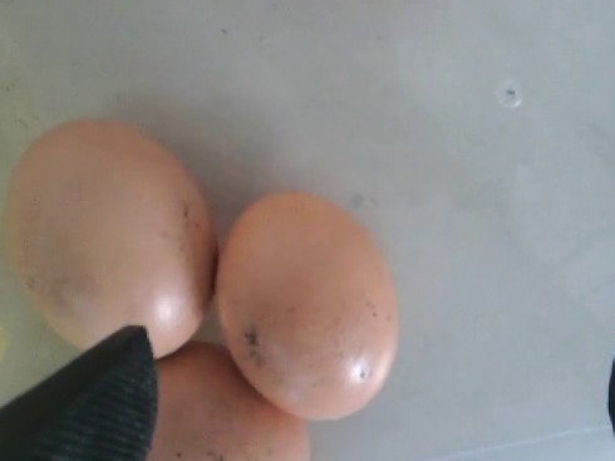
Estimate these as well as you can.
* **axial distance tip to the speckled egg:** 1.5 cm
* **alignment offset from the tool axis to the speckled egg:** 1.7 cm left / 0.6 cm up
